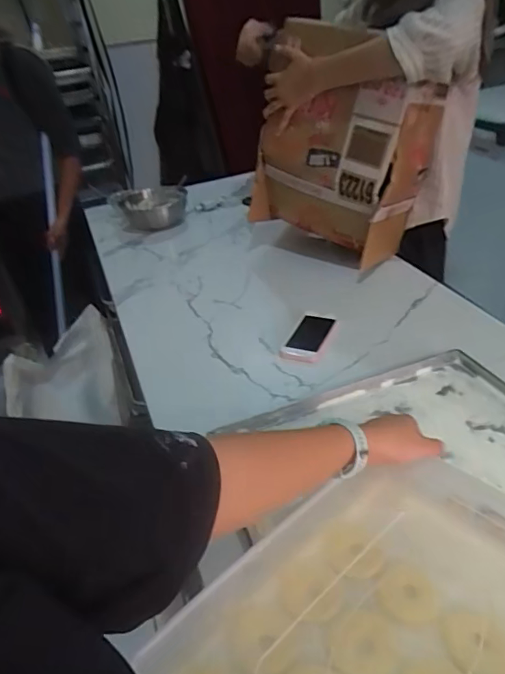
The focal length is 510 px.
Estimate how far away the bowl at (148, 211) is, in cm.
150.4
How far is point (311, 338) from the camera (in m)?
0.896
